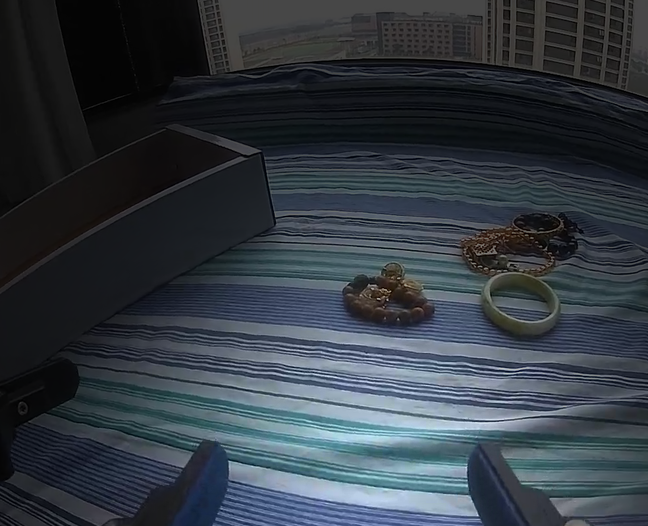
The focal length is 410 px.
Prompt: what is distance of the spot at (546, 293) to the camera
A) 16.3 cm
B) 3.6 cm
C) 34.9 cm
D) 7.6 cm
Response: C

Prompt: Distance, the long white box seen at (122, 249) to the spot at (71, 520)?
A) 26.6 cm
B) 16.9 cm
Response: A

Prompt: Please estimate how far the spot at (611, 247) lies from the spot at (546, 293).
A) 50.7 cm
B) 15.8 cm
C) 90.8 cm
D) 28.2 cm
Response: B

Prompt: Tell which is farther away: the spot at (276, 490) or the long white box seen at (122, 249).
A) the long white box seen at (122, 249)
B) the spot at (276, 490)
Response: A

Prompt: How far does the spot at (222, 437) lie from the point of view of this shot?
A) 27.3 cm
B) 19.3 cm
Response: A

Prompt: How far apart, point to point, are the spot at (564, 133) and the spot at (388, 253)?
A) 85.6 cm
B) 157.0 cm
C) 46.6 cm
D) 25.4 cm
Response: C

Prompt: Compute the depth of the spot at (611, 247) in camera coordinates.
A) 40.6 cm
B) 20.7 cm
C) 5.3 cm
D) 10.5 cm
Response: A

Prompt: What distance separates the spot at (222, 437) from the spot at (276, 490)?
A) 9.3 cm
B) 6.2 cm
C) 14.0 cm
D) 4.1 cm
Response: B

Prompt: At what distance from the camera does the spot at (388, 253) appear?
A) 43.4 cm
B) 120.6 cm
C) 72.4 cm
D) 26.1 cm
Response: A

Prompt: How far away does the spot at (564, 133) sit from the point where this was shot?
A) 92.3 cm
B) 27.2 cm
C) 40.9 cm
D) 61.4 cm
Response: D

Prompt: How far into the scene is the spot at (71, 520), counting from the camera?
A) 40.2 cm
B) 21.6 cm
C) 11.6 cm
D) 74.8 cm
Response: B

